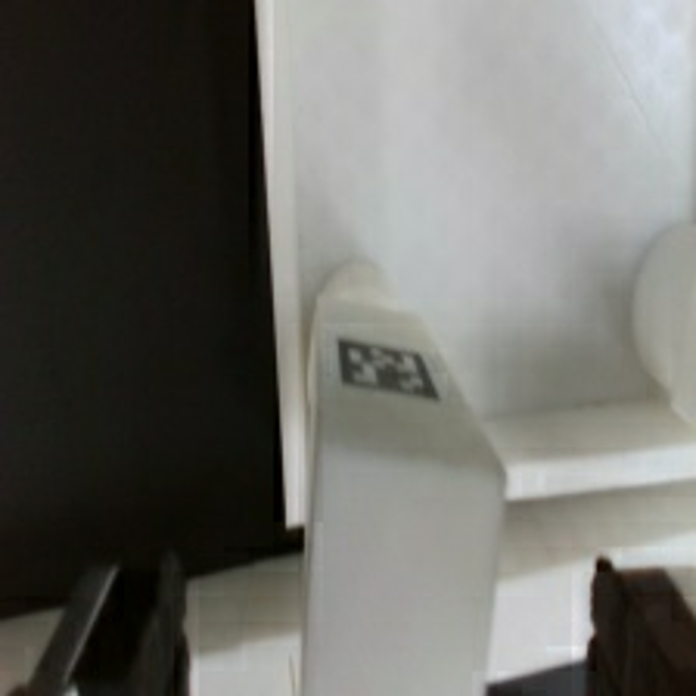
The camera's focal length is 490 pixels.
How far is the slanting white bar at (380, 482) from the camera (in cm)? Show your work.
Physical span ≈ 3.1 cm
Opposite edges: (314, 480), (501, 487)
Span in the image = √((501 − 314)² + (487 − 480)²) = 187 px
Depth = focal length × physical span / span in the image = 490 × 3.1 / 187 = 8.1 cm
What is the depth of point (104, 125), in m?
0.162
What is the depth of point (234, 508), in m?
0.182
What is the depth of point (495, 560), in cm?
8.6
